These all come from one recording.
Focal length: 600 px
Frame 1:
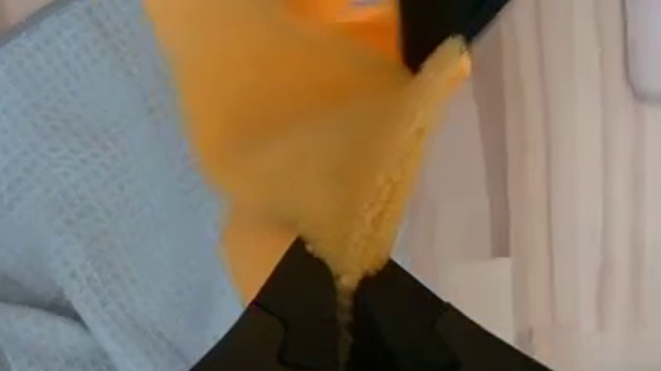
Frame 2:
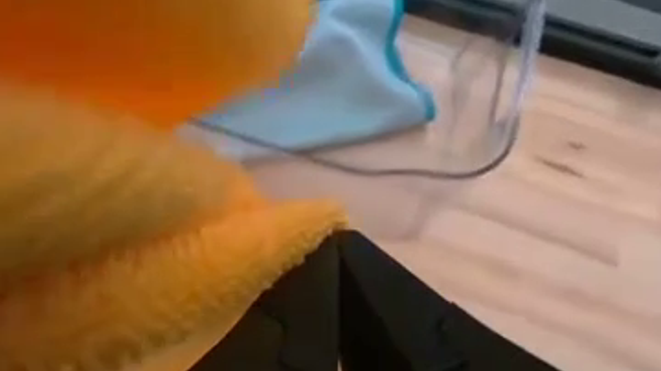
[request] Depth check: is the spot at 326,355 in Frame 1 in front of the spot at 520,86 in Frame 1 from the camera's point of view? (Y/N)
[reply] Y
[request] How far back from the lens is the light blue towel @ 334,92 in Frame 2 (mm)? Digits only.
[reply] 366
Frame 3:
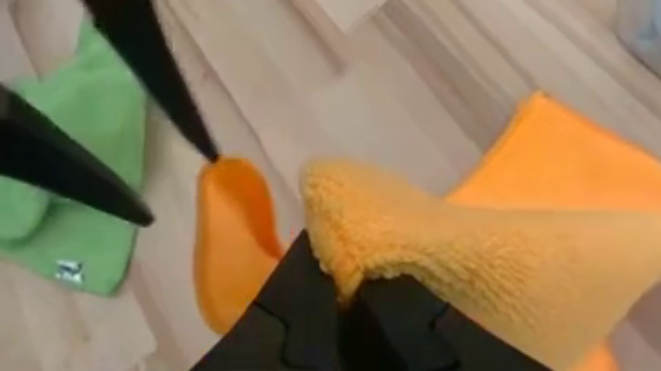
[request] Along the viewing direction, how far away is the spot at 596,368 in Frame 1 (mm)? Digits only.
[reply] 412
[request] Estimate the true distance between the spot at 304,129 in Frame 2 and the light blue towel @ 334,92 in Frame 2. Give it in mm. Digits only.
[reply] 30
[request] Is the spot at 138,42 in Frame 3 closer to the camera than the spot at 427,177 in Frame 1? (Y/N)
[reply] Y
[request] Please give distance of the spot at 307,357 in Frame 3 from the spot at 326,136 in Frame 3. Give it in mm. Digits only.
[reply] 351
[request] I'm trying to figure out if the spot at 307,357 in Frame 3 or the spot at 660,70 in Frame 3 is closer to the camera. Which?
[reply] spot at 307,357 in Frame 3
